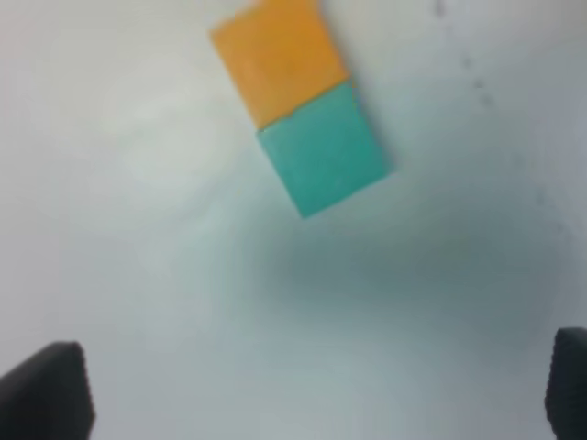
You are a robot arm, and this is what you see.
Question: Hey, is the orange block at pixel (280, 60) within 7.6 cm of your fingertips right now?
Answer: no

